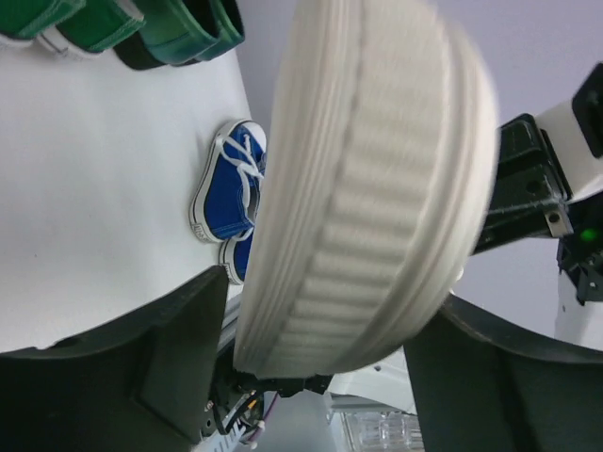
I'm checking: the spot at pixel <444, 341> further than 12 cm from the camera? no
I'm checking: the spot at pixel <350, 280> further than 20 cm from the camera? no
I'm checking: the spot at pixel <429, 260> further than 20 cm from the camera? no
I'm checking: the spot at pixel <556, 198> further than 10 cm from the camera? yes
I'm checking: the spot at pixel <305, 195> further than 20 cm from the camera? no
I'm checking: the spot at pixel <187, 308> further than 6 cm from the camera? yes
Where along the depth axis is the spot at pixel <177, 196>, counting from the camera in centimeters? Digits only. 45.3
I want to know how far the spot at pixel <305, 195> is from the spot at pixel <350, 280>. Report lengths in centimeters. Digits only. 2.3
